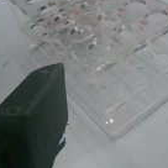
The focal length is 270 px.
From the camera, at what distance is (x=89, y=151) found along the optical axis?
0.200 meters

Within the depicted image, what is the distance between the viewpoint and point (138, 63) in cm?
24.0

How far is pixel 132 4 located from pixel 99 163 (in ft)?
0.389

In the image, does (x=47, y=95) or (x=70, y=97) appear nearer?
(x=47, y=95)

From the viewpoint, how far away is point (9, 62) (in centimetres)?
29.8

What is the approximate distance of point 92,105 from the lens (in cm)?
22.9

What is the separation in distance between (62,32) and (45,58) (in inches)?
3.89

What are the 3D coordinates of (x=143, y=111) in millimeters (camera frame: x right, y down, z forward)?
(48, 22, 211)

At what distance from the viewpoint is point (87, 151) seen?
20.1 cm

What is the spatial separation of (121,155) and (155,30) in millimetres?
91

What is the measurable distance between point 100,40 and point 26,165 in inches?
4.51

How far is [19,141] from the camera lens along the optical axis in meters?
0.074

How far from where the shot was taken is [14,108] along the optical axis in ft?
0.250

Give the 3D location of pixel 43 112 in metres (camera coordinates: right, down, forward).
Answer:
(-0.011, 0.009, 0.082)

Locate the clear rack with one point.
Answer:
(110,41)

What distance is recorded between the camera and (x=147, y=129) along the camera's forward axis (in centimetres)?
20.0

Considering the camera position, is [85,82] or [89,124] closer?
[89,124]

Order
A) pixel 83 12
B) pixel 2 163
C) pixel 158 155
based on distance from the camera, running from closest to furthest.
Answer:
pixel 2 163
pixel 158 155
pixel 83 12
